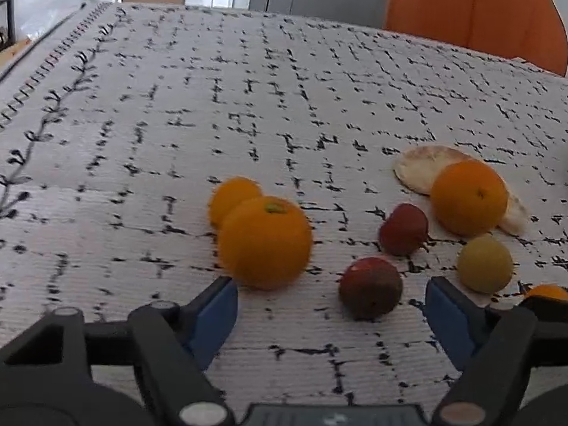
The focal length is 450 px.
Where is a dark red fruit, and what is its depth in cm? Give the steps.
Location: (371, 287)
Edge pixels: (342, 304), (398, 271)
Size in pixels = √((398 - 342)² + (304 - 271)²) = 65 px
Physical size ≈ 2.6 cm
Depth = focal length × physical size / size in pixels = 450 × 2.6 / 65 = 18.0 cm
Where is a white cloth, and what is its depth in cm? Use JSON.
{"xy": [160, 140], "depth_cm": 23.6}
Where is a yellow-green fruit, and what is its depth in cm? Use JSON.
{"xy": [484, 262], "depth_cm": 19.7}
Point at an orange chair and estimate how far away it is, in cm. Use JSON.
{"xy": [476, 0], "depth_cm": 83.8}
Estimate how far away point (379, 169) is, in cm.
27.2
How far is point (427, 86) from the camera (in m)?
0.409
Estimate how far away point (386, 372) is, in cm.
15.8
